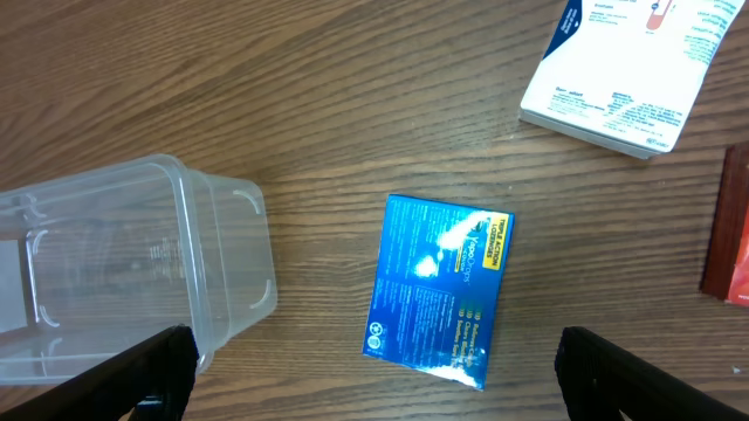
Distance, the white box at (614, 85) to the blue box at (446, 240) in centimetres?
12.6 cm.

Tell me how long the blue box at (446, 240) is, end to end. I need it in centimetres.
11.1 cm.

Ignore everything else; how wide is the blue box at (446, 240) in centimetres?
7.7 cm.

